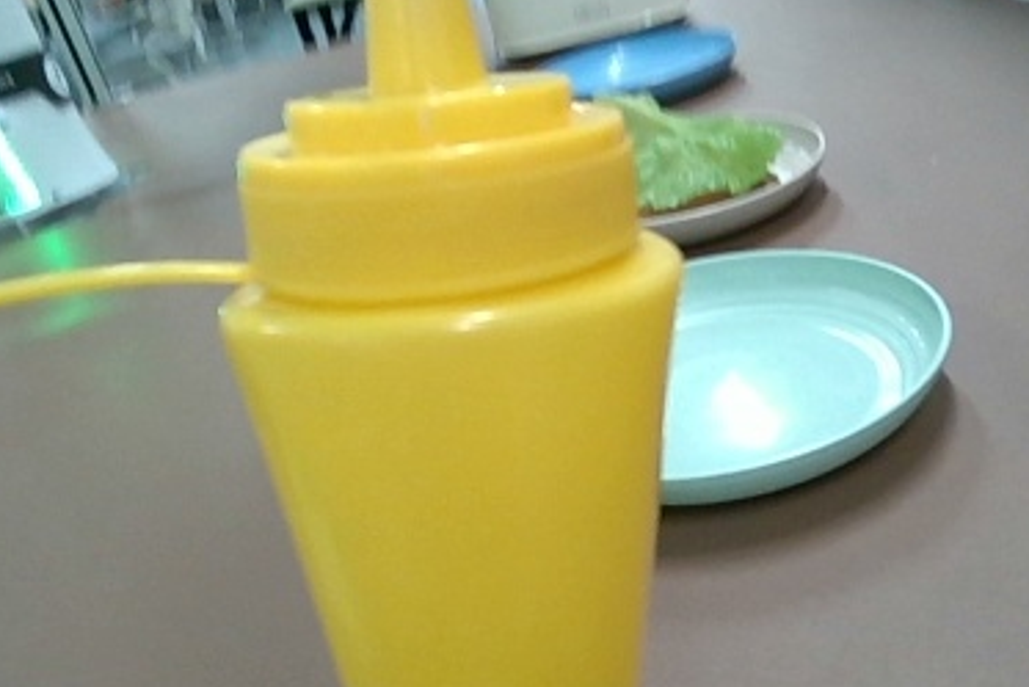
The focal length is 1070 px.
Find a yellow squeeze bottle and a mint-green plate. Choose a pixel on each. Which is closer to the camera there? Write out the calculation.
Yellow squeeze bottle: pixel (448, 329), depth ≈ 8.4 cm
Mint-green plate: pixel (809, 351), depth ≈ 48.0 cm
Depths: 8.4 < 48.0
Answer: yellow squeeze bottle
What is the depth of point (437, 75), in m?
0.09
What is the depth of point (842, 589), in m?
0.35
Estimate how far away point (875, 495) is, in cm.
38.9
